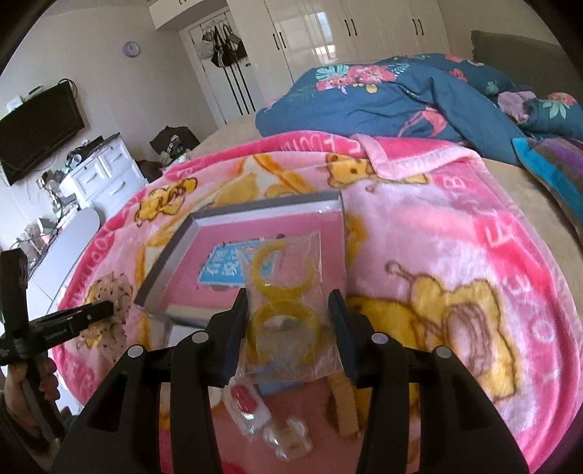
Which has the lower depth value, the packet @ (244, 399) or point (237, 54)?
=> The packet @ (244, 399) is nearer.
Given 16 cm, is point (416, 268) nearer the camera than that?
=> Nope
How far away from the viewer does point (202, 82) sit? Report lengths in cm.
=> The camera is 257.2 cm from point (202, 82).
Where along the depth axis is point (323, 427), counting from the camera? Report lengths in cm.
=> Point (323, 427) sits about 14.6 cm away.
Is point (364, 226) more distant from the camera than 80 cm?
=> Nope
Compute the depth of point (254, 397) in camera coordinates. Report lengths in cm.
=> Looks like 16.6 cm.
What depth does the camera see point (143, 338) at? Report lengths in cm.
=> Looks like 26.7 cm.
